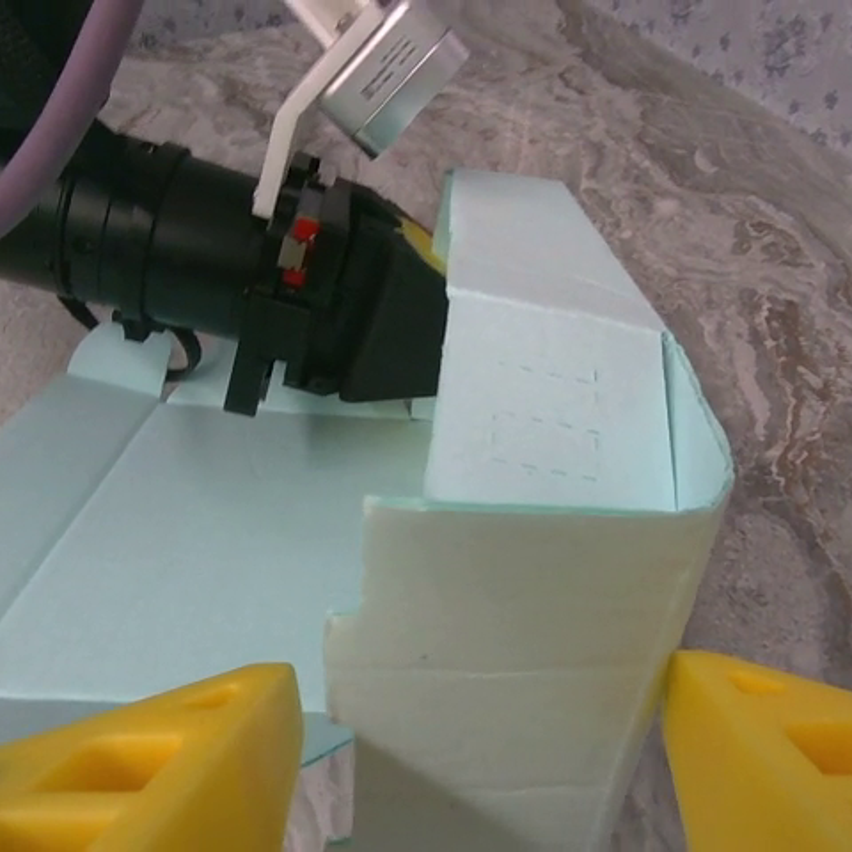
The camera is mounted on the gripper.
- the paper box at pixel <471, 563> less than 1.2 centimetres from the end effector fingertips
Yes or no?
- No
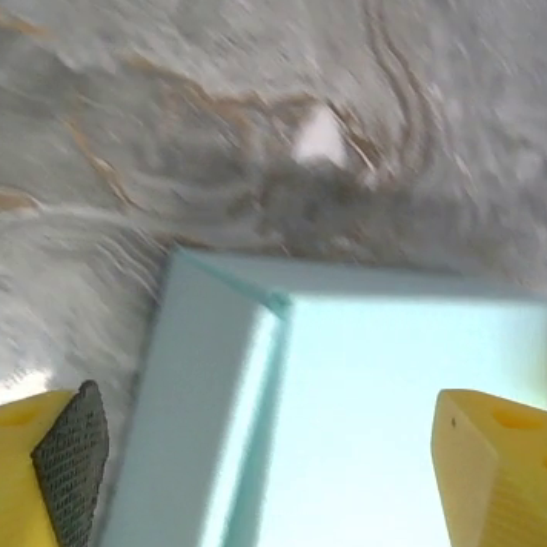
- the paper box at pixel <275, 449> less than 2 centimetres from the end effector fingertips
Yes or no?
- No
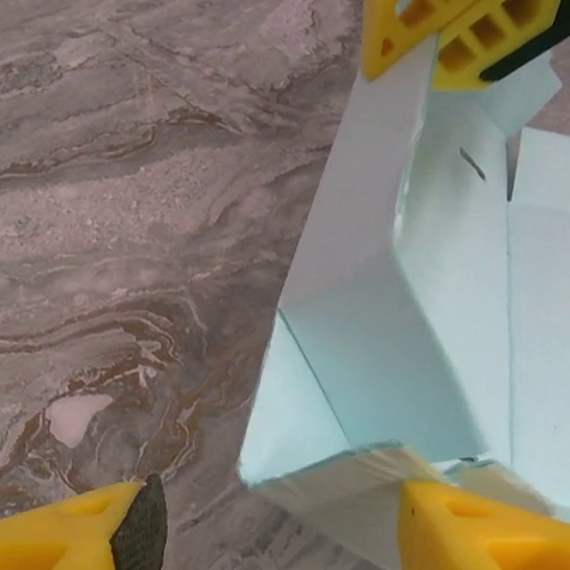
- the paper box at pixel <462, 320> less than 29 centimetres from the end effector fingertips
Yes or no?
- Yes
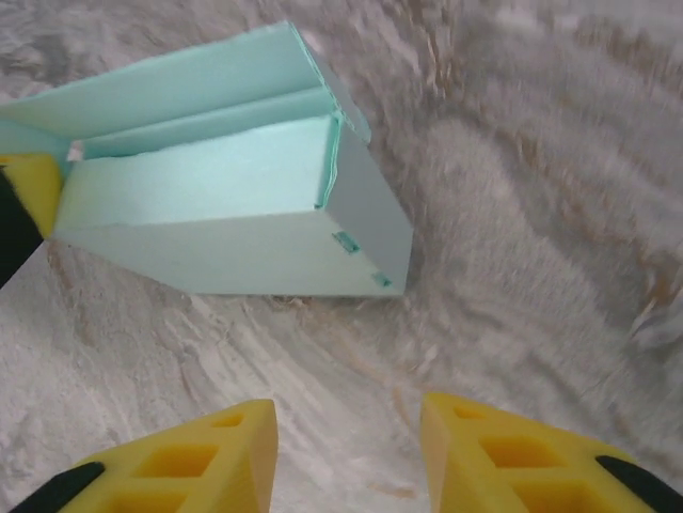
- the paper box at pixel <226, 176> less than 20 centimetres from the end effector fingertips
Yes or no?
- Yes
